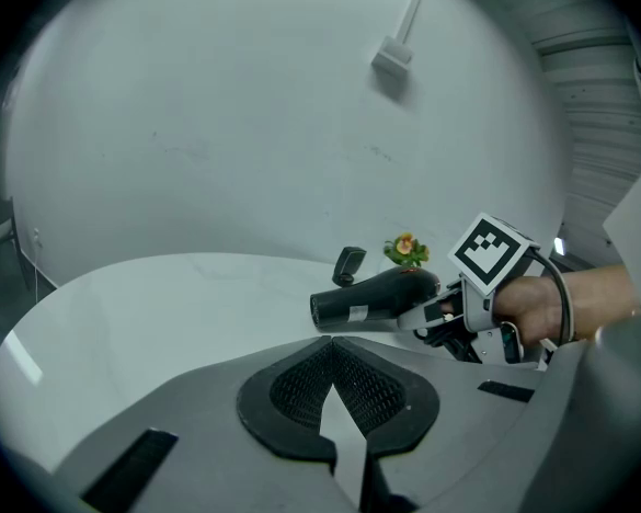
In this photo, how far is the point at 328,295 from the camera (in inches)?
8.71

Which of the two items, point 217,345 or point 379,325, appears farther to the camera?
point 379,325

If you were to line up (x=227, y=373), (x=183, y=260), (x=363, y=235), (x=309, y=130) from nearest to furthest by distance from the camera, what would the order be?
(x=227, y=373)
(x=183, y=260)
(x=309, y=130)
(x=363, y=235)

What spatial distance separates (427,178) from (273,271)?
1.494ft

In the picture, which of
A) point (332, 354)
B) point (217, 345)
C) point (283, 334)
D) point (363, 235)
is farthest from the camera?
point (363, 235)

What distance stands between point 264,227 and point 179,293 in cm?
23.3

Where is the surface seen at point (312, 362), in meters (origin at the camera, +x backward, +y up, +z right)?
(-0.081, -0.057, -0.004)

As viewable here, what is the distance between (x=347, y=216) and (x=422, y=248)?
208 millimetres

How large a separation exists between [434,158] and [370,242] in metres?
0.297

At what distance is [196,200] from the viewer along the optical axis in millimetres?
331

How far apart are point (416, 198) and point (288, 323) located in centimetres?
43.3

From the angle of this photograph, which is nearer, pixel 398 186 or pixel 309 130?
pixel 309 130

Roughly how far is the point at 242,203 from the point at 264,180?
0.237ft

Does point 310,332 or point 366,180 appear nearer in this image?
point 310,332

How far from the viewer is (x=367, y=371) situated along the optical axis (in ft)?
0.230

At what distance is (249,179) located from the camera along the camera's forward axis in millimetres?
334

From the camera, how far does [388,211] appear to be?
40.2cm

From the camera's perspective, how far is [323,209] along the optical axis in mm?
383

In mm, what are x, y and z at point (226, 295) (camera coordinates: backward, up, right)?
(-222, -57, -138)

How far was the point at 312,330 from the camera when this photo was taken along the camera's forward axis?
0.220 metres

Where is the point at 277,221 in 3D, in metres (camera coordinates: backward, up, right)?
(-0.379, 0.081, -0.100)

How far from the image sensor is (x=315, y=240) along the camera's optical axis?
409 mm

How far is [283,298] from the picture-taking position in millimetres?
260
